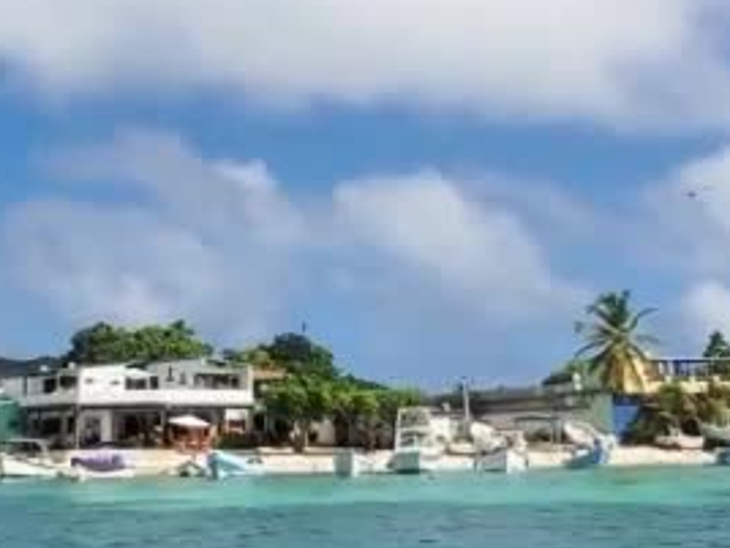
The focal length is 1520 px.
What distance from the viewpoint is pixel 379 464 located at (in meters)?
80.5

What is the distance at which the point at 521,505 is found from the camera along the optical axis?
4912 cm

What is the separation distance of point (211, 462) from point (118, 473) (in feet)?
18.4

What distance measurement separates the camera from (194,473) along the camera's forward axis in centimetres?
7757

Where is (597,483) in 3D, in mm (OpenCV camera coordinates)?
(9473, 8617, 64238)

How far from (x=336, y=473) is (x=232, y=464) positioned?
6613mm

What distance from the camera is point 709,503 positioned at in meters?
49.8

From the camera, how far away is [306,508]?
49367mm

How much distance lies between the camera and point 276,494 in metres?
59.1

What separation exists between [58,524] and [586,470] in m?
43.5

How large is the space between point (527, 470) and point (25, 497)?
1186 inches

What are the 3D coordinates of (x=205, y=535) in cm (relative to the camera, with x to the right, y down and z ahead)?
(-403, 662, 3845)

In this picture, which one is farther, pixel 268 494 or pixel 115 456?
pixel 115 456

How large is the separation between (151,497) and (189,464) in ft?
69.5

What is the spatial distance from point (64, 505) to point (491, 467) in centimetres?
3162

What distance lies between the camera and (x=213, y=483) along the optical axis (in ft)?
228

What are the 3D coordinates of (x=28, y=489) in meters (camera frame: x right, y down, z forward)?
(-15.02, 9.67, 67.25)

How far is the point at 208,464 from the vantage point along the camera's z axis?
248 feet

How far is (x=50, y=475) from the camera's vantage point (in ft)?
252
